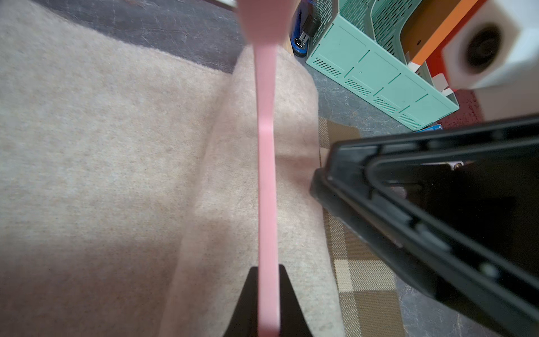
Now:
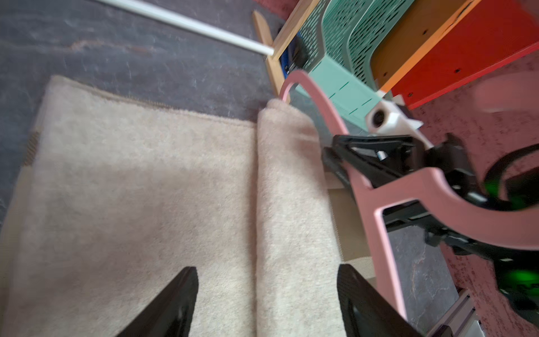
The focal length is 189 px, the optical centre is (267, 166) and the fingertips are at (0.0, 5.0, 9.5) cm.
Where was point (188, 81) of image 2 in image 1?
[177, 35]
